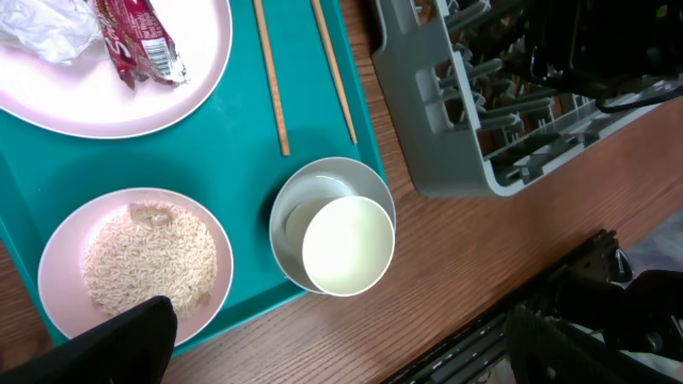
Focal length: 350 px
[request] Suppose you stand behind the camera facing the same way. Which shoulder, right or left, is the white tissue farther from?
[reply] Right.
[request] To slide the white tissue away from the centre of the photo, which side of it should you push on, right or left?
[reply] Right.
